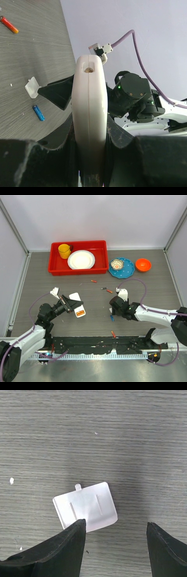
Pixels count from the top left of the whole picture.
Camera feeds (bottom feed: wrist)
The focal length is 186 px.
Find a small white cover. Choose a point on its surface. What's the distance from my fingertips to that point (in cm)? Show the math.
Where the fingertips would meet: at (115, 525), depth ≈ 14.9 cm
Small white cover: at (85, 513), depth ≈ 15.9 cm
Forward = object depth - fingertip depth = 15.9 - 14.9 = 1.0 cm
Right of the fingertips ≈ -2.6 cm
Down from the fingertips ≈ -0.9 cm
Total distance = √(forward² + right² + down²) = √(1.0² + (-2.6)² + (-0.9)²) = 2.9 cm
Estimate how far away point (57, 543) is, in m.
0.096
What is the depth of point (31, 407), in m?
0.143
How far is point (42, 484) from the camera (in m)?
0.155
